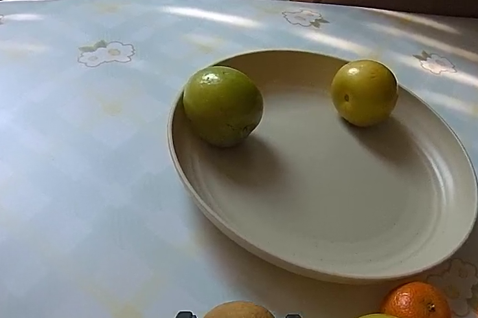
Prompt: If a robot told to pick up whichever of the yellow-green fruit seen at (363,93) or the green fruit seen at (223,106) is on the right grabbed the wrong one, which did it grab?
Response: the green fruit

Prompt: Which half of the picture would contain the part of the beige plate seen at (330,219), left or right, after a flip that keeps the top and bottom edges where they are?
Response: left

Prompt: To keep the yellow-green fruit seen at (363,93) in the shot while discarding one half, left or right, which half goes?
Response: left

